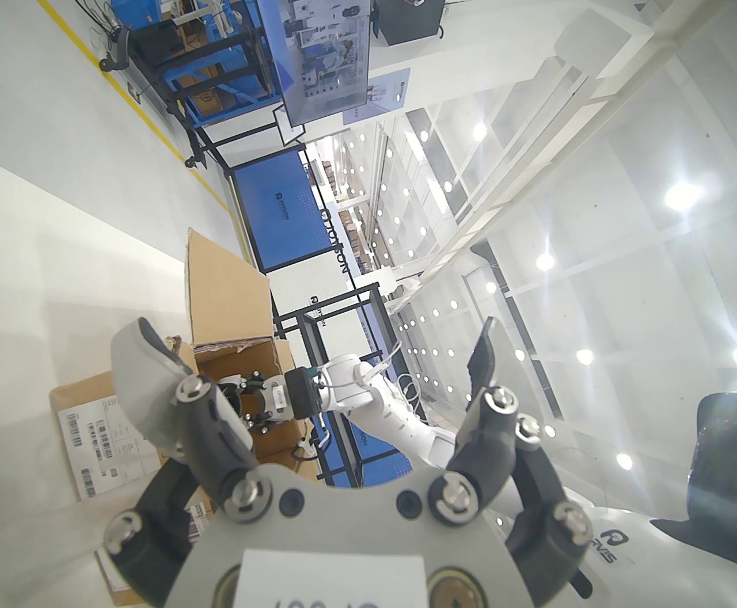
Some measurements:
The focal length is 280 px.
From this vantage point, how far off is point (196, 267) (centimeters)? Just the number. 28.0
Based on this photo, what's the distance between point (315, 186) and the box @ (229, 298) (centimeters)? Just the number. 372.8
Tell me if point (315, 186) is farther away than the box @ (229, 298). Yes.
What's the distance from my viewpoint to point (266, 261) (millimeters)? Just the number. 3477
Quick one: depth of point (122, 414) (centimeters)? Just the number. 26.0
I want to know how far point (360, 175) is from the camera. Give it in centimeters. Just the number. 536.0
